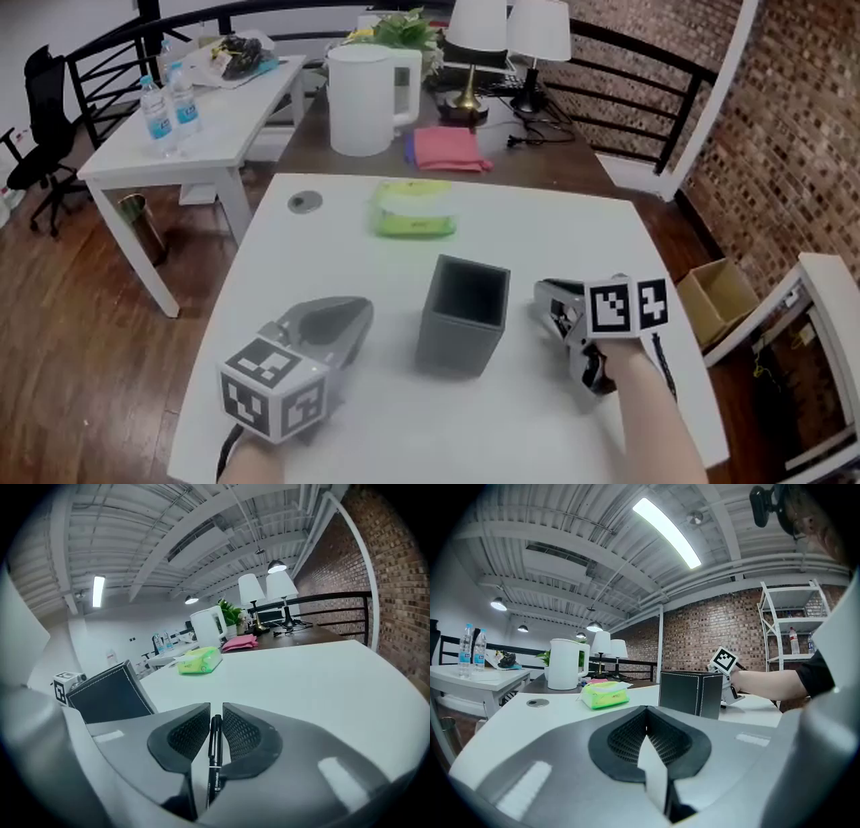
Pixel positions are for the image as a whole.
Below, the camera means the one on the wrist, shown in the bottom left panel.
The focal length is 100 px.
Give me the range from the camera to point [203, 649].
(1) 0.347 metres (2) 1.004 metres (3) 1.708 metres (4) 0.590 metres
1
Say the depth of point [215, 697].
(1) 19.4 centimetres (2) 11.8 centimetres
1
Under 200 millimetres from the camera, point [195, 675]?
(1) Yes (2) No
2
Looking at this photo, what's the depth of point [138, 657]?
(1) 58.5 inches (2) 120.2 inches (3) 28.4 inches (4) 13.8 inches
2
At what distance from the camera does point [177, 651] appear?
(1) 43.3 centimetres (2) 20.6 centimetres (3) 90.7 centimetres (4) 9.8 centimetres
3
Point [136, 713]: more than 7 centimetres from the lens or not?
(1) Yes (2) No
1
